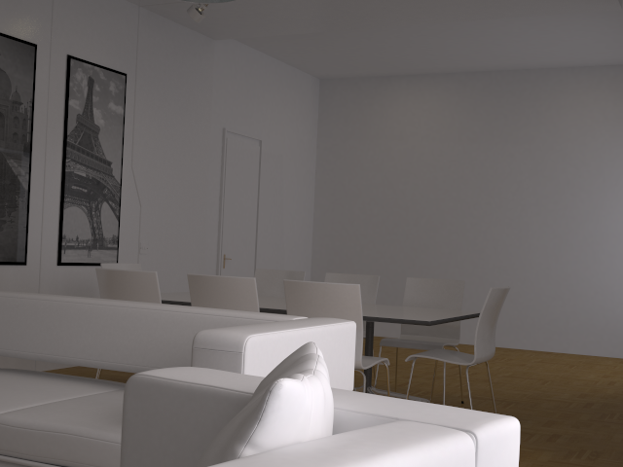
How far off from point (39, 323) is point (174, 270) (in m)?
5.26

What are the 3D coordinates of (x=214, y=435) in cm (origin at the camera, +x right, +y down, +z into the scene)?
(-18, 37, 158)

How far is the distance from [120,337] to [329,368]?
93 cm

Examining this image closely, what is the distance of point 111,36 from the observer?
782 cm

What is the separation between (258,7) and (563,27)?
10.4ft

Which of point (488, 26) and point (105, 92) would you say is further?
point (488, 26)

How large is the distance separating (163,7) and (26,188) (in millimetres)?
2326

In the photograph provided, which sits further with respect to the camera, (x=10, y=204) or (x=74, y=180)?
(x=74, y=180)

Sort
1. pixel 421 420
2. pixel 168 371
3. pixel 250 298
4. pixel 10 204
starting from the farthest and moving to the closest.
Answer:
pixel 10 204 > pixel 250 298 > pixel 168 371 > pixel 421 420

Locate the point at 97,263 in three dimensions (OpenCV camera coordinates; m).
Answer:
(-1.91, 0.27, 7.73)

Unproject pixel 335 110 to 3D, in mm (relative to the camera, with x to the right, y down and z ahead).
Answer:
(330, -1699, 11945)

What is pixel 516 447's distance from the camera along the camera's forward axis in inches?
55.0

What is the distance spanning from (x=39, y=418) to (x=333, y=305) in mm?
2286

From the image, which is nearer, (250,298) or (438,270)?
(250,298)

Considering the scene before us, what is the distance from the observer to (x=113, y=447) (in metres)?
2.57

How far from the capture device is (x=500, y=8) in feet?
25.1

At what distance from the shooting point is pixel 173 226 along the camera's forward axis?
8764 mm

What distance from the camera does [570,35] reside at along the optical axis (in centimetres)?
911

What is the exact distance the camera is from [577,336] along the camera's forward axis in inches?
409

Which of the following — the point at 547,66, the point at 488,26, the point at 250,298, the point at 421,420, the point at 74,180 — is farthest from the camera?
the point at 547,66

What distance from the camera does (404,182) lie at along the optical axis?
37.6 feet

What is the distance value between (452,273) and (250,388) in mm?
9734

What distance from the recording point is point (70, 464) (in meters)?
2.64
